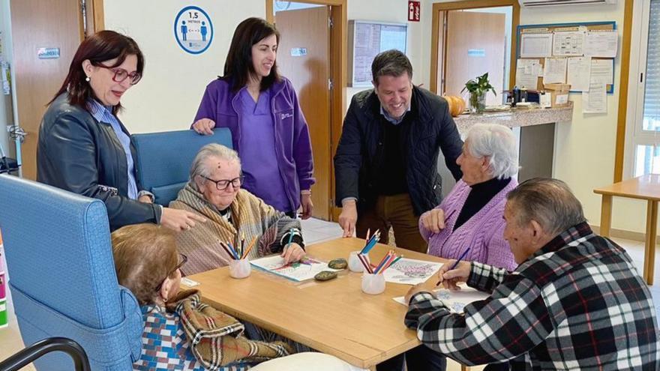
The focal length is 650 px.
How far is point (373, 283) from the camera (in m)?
2.01
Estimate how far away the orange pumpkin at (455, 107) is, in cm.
473.4
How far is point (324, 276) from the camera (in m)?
2.17
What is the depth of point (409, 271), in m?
2.25
